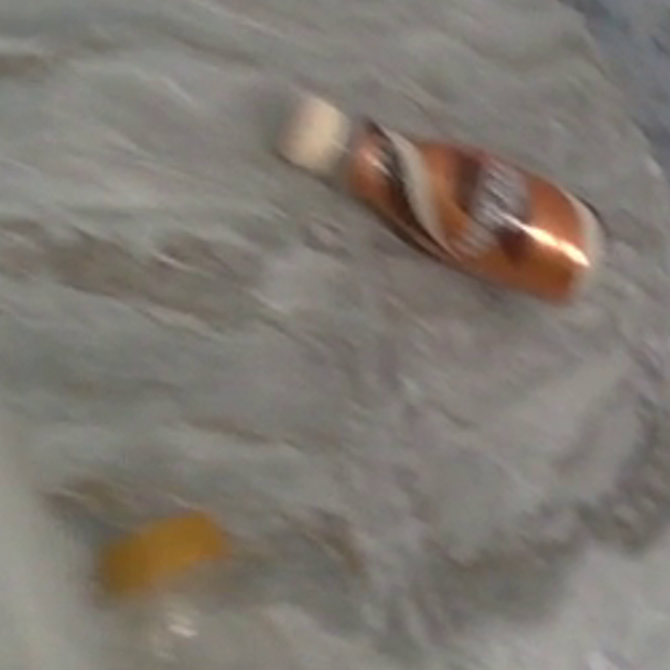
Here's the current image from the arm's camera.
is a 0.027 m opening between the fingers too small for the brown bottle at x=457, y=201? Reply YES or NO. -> YES
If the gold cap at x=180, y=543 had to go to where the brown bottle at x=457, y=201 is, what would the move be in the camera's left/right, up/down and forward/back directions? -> right: 0.099 m, then up: 0.140 m, then forward: 0.117 m
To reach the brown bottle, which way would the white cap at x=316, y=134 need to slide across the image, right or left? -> right
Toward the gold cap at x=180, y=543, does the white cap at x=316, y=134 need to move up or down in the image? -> down
